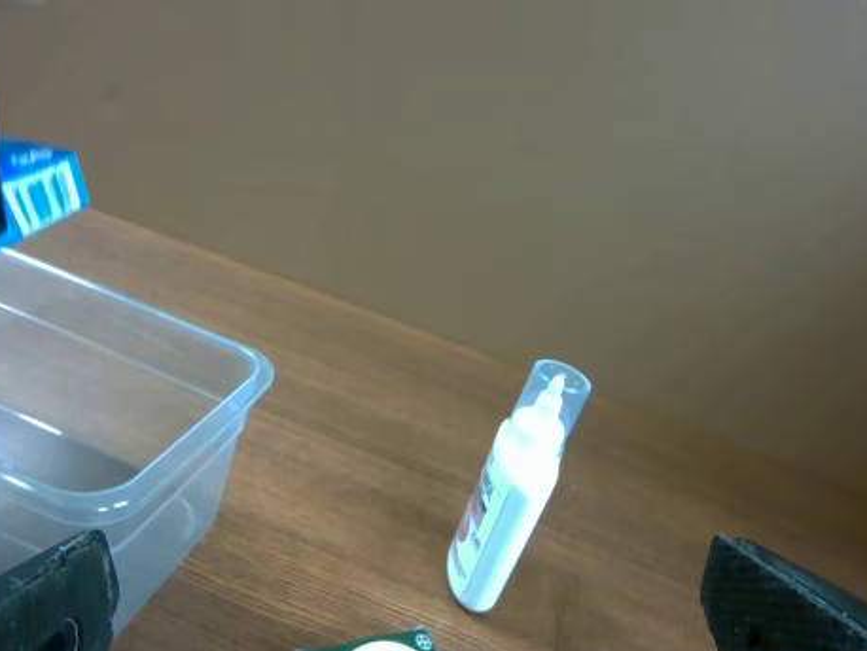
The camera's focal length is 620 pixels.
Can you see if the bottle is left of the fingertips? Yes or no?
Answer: no
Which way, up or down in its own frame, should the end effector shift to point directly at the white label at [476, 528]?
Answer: down
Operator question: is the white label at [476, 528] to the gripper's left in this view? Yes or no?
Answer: no
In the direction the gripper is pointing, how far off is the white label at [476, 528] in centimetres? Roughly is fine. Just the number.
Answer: 18
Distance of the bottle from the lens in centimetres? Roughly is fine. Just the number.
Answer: 30
